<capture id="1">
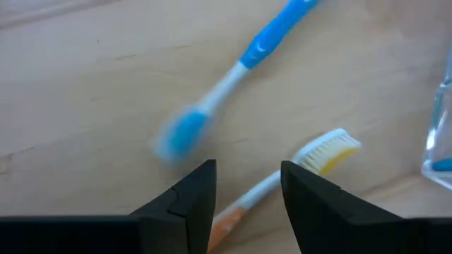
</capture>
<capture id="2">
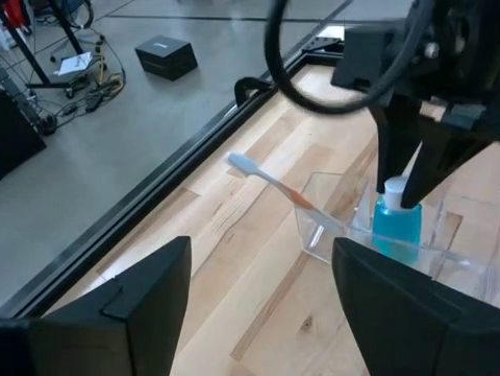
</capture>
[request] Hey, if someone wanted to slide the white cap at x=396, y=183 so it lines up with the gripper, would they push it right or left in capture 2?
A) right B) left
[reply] B)
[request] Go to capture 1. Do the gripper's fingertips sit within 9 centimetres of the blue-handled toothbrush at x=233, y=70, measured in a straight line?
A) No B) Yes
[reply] B)
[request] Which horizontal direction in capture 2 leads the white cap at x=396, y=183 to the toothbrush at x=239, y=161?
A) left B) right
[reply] A)
